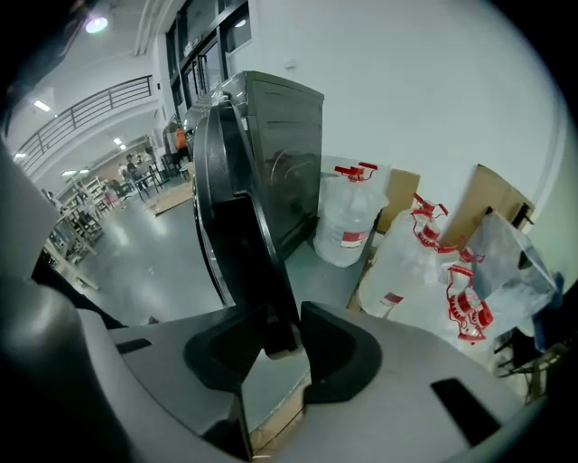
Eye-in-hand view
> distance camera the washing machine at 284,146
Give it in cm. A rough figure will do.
42
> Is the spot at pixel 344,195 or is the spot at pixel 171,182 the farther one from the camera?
spot at pixel 171,182
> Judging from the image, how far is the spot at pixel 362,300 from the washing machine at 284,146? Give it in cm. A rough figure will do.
76
